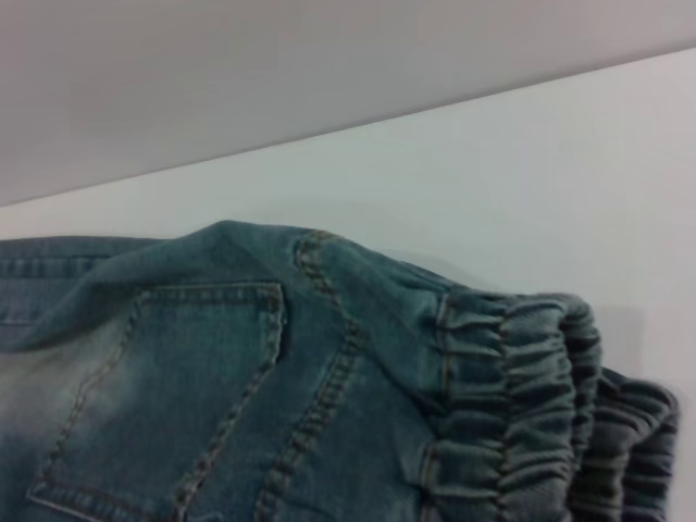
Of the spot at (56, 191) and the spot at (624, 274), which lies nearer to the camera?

The spot at (624, 274)

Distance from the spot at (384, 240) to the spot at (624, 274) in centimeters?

11.6 cm

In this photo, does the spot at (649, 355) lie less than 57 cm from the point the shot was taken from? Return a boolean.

True

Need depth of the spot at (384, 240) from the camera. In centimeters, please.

33.4 cm

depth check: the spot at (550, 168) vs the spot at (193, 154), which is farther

The spot at (193, 154)

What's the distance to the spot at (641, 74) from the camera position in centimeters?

31.8 cm

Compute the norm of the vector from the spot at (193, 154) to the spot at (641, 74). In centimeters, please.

27.1 cm

